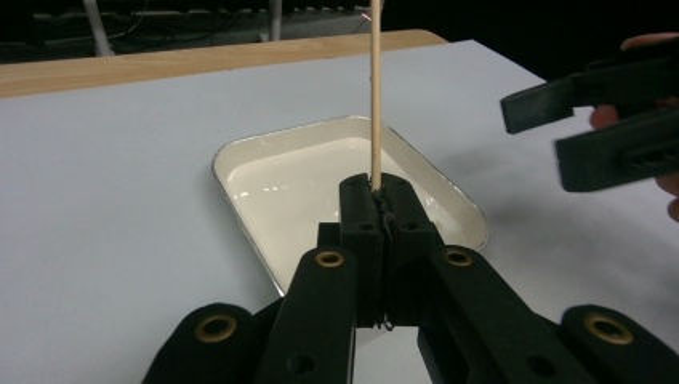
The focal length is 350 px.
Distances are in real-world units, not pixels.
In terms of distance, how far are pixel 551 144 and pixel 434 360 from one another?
1.204ft

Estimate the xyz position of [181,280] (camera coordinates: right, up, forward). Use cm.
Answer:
(-8.4, -4.8, 18.5)

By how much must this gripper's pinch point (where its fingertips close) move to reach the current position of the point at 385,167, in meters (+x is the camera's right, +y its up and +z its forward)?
(0.027, 0.026, 0.168)

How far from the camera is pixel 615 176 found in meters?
0.13

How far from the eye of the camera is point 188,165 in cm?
24.6

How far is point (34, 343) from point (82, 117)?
175 millimetres

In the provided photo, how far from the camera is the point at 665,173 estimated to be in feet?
0.41

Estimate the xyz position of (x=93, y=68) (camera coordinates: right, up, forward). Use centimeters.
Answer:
(-24.3, 12.3, 34.2)

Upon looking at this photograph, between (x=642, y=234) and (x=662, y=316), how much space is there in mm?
83

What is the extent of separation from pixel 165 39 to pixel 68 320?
184.0 centimetres

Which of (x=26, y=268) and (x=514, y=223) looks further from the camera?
(x=514, y=223)

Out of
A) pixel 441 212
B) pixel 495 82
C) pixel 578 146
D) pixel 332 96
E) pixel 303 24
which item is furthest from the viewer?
pixel 303 24

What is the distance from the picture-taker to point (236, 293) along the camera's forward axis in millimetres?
186

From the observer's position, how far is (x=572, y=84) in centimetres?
20.5

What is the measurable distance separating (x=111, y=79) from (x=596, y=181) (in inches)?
15.37

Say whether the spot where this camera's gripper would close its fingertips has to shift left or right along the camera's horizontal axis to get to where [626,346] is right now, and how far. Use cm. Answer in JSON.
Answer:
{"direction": "right", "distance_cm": 3.3}

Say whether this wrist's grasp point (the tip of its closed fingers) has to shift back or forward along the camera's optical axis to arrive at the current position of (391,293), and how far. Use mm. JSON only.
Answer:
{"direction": "back", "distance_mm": 34}

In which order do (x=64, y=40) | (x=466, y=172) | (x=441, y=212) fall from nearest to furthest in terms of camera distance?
(x=441, y=212) → (x=466, y=172) → (x=64, y=40)

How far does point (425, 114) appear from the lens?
0.36 m

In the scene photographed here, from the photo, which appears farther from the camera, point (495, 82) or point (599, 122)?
point (495, 82)

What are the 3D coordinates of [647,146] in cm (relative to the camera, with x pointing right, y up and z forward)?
(11.2, 1.6, 12.4)

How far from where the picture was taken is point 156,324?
0.17 m

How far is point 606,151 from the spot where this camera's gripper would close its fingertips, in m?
0.09

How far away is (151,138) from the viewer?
258mm

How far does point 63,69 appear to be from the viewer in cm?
33.0

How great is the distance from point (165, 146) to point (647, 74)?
29.7 centimetres

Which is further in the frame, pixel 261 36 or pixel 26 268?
pixel 261 36
